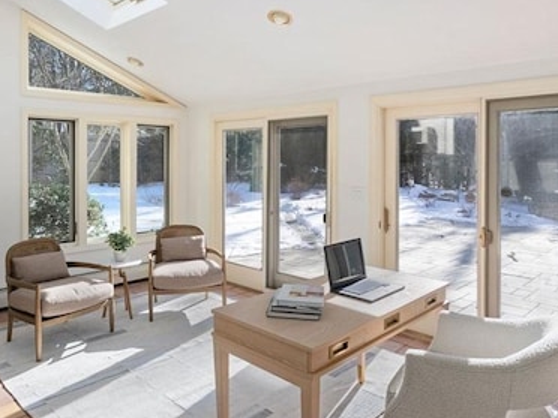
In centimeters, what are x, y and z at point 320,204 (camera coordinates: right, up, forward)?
(39, 5, 473)

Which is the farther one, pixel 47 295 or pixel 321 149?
pixel 321 149

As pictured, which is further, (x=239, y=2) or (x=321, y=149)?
(x=321, y=149)

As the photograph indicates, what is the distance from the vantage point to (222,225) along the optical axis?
5594 mm

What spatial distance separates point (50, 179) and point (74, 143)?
1.53ft

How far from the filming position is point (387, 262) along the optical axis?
168 inches

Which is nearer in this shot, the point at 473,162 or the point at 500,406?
the point at 500,406

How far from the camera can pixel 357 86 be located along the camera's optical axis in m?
4.18

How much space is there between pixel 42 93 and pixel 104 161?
3.33 feet

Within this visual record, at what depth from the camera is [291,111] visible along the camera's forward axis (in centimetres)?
466

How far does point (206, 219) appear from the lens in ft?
18.8

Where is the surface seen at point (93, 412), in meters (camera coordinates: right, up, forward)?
(-1.11, -1.21, 2.72)

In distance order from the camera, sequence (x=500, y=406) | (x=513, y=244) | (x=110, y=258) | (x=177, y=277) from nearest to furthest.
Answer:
1. (x=500, y=406)
2. (x=513, y=244)
3. (x=177, y=277)
4. (x=110, y=258)

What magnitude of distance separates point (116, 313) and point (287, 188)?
2161mm

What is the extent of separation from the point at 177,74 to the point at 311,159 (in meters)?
1.67

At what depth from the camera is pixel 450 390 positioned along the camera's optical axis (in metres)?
1.87

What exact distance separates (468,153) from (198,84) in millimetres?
2777

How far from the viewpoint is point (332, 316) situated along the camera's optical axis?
7.46 feet

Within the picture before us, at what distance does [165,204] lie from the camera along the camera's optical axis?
19.2 ft

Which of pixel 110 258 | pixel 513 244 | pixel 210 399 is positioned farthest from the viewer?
pixel 110 258

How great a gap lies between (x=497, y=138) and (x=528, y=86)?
0.44 meters

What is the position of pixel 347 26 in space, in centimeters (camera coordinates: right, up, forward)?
(47, 129, 328)

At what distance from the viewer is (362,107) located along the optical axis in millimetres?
4170
